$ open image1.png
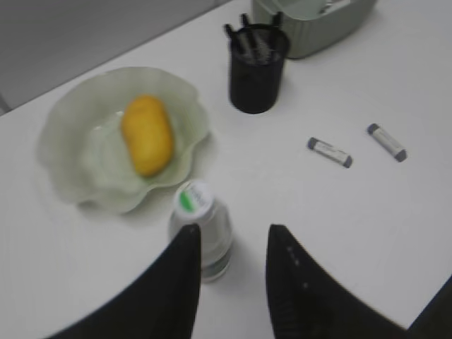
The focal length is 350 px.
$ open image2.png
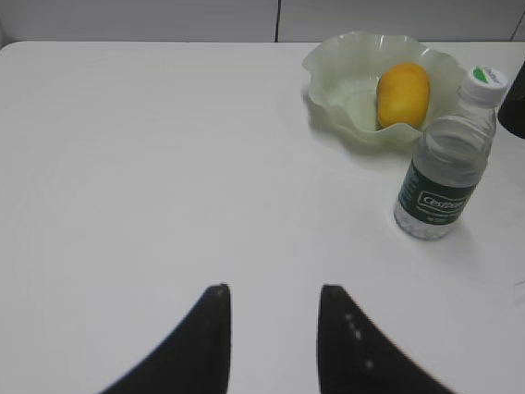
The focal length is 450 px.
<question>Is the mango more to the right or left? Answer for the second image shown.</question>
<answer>right</answer>
